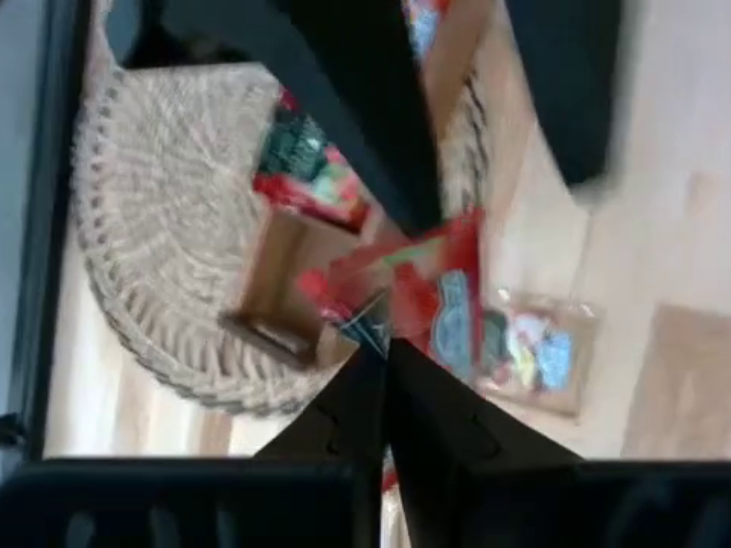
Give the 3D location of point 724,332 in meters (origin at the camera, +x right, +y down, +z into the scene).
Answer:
(0.185, 0.030, 0.261)

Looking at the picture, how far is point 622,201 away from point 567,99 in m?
0.229

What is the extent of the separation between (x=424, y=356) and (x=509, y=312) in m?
0.218

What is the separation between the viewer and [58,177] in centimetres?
44.5

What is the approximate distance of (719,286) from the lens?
26.1 centimetres

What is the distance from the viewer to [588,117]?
0.078 meters

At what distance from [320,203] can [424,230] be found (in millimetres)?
190

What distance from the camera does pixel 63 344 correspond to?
0.464m

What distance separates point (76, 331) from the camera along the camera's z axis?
45.5 cm

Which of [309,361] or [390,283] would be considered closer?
[390,283]

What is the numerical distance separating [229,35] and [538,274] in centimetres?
23.2

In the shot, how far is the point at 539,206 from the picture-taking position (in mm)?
295

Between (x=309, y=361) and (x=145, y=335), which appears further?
(x=145, y=335)

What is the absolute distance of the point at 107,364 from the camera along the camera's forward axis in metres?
0.441

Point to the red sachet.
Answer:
(439, 297)

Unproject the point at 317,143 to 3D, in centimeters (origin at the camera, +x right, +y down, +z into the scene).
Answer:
(-2.8, -7.5, 28.5)

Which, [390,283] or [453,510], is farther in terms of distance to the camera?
[390,283]

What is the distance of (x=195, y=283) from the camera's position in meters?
0.393
